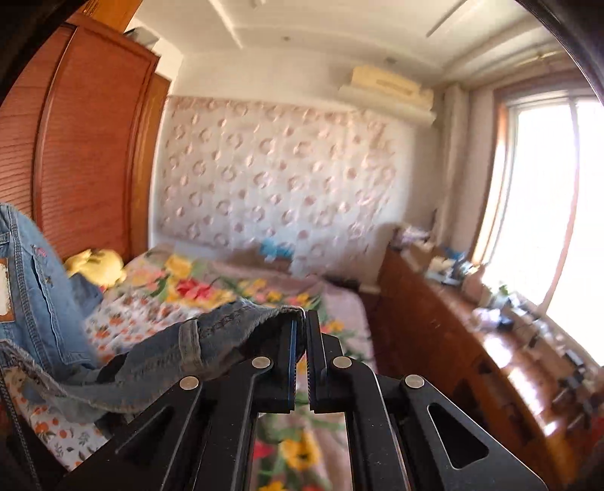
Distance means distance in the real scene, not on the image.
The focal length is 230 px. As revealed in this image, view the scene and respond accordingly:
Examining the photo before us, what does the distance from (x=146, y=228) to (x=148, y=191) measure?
0.410 meters

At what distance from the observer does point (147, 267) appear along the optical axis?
1142 millimetres

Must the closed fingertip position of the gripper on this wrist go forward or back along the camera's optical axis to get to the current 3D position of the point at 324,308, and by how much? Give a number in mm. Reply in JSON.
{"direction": "forward", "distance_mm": 1146}

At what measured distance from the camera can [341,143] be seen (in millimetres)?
1865

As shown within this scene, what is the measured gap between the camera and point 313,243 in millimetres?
2157

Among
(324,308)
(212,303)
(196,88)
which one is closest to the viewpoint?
(212,303)

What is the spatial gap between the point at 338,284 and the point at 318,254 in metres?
0.331

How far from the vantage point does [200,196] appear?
2051mm

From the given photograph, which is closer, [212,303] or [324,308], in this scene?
[212,303]

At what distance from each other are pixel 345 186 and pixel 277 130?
777 mm

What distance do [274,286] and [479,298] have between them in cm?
124.1

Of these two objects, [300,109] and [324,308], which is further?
[300,109]

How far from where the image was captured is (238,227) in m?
2.140

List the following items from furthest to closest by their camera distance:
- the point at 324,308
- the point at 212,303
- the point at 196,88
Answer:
the point at 196,88, the point at 324,308, the point at 212,303

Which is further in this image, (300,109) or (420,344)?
(300,109)

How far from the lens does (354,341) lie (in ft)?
3.449

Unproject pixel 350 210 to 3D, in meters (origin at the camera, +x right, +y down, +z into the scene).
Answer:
(0.442, -0.447, 2.046)

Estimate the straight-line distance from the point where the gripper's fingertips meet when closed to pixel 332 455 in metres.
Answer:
0.601

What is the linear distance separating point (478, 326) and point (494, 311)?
0.665 ft

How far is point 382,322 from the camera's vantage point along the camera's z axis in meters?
1.834

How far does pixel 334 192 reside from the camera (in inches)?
79.01

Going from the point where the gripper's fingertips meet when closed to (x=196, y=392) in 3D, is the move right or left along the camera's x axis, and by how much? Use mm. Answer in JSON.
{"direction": "left", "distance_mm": 34}

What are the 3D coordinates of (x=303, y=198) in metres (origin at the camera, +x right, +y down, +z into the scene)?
(0.031, -0.545, 2.042)

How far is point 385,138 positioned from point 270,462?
7.467 ft

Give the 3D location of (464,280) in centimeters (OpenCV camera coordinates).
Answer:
(104.9, 12.3, 125.4)

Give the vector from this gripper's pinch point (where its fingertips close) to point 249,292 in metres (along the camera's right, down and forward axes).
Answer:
(-0.272, 0.132, 1.125)

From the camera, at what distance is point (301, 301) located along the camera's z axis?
1.288 meters
